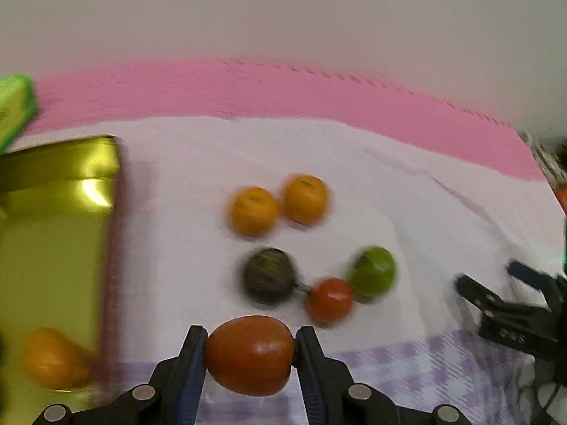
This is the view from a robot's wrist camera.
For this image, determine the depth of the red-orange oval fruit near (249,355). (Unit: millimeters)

About 102 mm.

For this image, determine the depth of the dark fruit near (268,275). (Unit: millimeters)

About 193 mm.

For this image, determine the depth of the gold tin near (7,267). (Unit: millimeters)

About 189 mm.

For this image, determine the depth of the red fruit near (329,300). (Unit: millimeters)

About 188 mm.

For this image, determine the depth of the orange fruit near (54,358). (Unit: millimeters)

About 140 mm.

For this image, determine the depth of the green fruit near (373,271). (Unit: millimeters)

About 198 mm.

